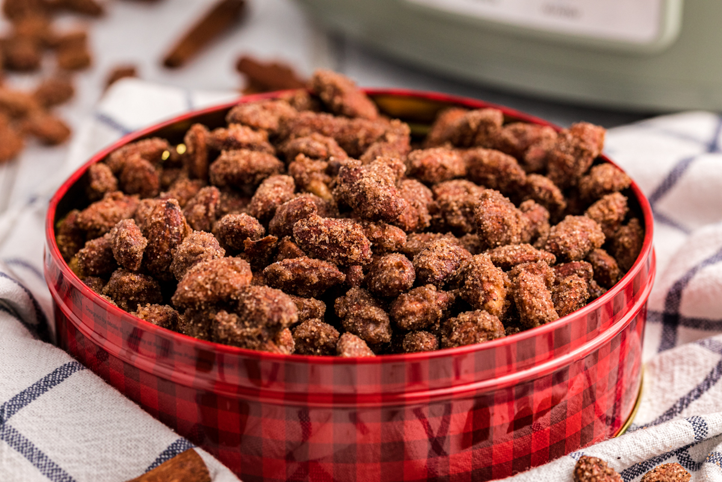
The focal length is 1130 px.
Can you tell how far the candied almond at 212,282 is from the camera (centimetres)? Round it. approx. 32 centimetres
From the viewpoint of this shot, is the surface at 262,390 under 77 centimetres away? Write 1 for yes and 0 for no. 1
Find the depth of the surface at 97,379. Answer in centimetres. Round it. approx. 35 centimetres
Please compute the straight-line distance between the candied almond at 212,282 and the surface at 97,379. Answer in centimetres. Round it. approx. 6 centimetres
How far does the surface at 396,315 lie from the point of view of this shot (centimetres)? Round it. approx. 33 centimetres
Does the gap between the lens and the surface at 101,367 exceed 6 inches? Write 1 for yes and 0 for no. 1
